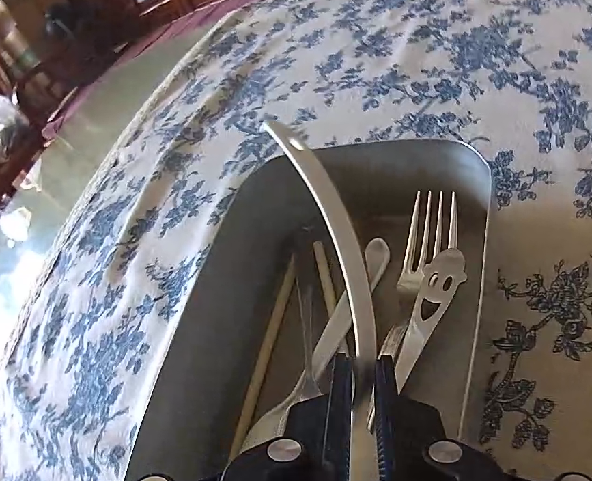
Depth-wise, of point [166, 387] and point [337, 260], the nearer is point [166, 387].
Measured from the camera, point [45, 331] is 337 mm away.
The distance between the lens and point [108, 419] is 237 mm.
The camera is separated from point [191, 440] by 170 mm.
